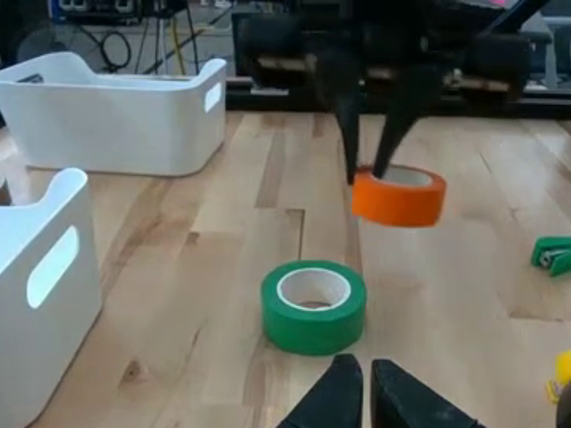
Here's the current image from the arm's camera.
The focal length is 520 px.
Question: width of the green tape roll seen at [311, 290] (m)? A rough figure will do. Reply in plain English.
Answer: I'd put it at 0.06 m.

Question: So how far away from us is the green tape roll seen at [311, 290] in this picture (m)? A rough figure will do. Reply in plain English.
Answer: Its depth is about 0.32 m.

